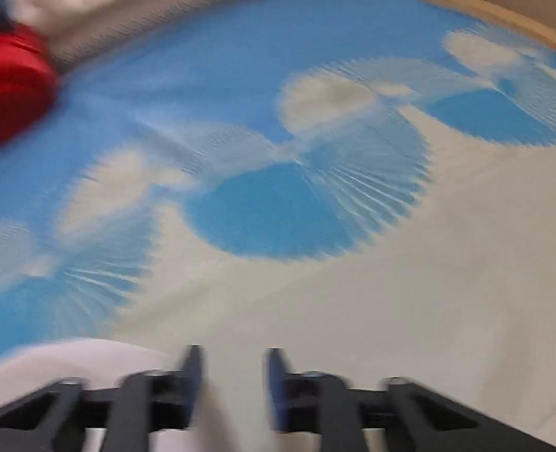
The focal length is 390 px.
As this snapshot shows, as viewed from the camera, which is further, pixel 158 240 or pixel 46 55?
pixel 46 55

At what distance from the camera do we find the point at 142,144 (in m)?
0.50

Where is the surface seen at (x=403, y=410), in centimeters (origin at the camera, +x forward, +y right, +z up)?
(7.4, 2.8, -3.9)

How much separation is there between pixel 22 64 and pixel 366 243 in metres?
0.77

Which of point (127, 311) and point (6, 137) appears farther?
point (6, 137)

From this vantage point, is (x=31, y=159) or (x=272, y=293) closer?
(x=272, y=293)

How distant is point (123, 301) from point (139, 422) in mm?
267

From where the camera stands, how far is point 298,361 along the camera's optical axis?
24.3 cm

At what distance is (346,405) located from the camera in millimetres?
78

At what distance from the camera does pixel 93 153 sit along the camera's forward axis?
1.708 ft

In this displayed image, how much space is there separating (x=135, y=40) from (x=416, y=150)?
884 mm

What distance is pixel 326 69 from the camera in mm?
536

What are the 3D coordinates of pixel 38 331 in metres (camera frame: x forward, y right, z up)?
(0.302, -0.225, -0.096)

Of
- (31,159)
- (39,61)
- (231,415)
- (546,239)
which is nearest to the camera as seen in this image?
(231,415)

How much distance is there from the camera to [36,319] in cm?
31.4

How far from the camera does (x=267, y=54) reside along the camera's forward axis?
623 millimetres

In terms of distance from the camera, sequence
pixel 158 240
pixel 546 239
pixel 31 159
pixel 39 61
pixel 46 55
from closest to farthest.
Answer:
pixel 546 239 → pixel 158 240 → pixel 31 159 → pixel 39 61 → pixel 46 55

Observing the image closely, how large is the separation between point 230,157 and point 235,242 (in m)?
0.13

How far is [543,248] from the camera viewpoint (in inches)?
10.28

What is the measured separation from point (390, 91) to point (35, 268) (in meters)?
0.48

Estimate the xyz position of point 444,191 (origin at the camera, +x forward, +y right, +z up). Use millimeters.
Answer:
(324, 151, 34)

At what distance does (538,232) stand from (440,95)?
23.2cm

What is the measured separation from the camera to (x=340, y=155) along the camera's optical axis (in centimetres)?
38.8
